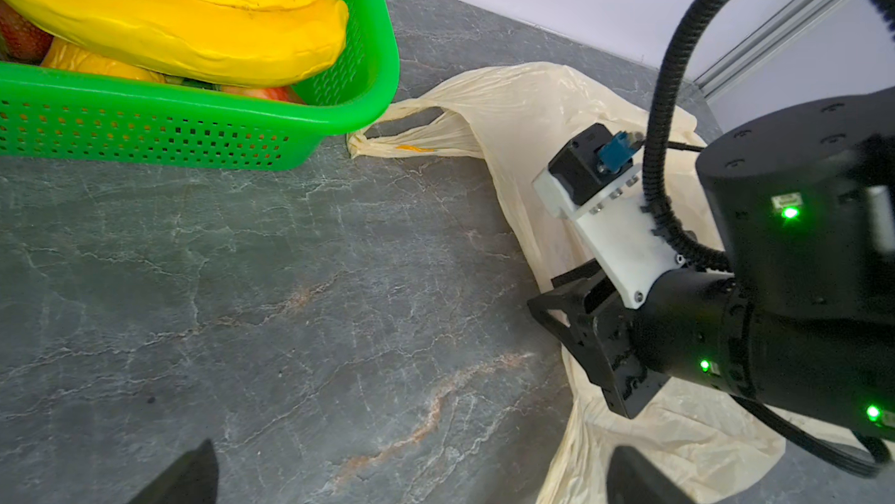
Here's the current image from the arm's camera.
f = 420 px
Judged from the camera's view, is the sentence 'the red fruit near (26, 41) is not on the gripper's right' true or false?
true

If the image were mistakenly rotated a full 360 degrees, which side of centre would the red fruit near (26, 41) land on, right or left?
left

